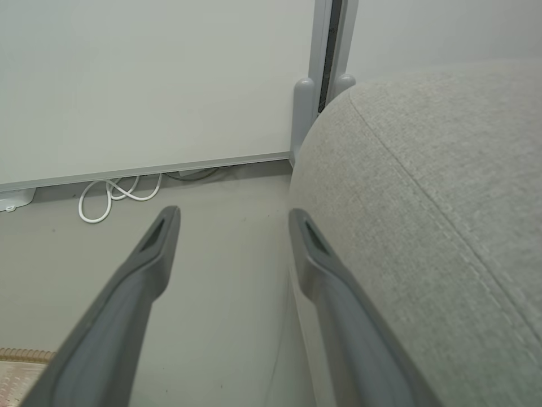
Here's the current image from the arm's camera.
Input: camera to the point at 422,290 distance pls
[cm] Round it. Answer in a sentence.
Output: The z-distance from the camera to the point at 422,290 is 13 cm.
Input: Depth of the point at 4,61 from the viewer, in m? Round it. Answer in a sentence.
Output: Relative to the camera, the point at 4,61 sits at a depth of 0.41 m.
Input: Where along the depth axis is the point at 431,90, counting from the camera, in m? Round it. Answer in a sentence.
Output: The point at 431,90 sits 0.22 m from the camera.
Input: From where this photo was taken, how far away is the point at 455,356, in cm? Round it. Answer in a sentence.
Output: The depth of the point at 455,356 is 11 cm.
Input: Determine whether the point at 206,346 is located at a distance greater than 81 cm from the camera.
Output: nope
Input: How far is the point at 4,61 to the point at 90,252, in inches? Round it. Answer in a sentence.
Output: Measured in 3D, the distance from the point at 4,61 to the point at 90,252 is 15 in.
